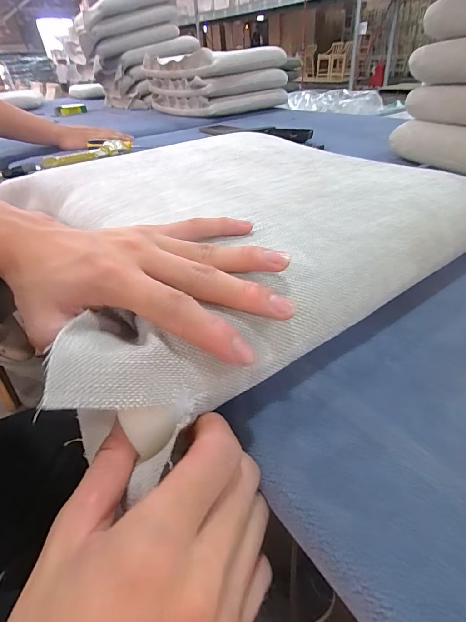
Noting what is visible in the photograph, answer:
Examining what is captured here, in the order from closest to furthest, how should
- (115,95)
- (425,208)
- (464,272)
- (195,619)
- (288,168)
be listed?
(195,619)
(425,208)
(464,272)
(288,168)
(115,95)

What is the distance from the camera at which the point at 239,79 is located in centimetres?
112.2

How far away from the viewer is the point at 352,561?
158 millimetres

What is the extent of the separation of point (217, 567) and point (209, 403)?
0.220ft

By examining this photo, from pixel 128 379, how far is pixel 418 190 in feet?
0.984

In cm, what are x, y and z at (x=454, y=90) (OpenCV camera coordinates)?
(35.1, -34.9, 51.4)

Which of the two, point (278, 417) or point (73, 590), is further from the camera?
point (278, 417)

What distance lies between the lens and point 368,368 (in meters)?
0.237

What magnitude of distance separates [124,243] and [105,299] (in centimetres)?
3.8

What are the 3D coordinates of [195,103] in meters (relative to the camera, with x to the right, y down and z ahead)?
(-0.130, -0.736, 1.154)

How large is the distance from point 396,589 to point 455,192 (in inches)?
11.97

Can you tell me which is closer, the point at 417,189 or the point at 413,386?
the point at 413,386

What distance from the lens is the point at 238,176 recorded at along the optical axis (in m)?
0.383

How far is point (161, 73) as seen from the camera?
1206 mm

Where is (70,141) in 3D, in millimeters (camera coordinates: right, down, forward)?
(-412, -432, 837)

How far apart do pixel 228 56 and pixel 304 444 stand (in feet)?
4.155

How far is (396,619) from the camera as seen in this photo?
0.469ft

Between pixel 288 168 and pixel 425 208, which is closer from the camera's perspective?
pixel 425 208

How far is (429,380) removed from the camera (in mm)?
227

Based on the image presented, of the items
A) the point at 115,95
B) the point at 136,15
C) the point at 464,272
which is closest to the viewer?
the point at 464,272

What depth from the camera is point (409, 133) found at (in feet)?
1.925

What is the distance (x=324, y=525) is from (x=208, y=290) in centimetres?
12.7

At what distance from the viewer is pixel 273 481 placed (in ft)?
0.611
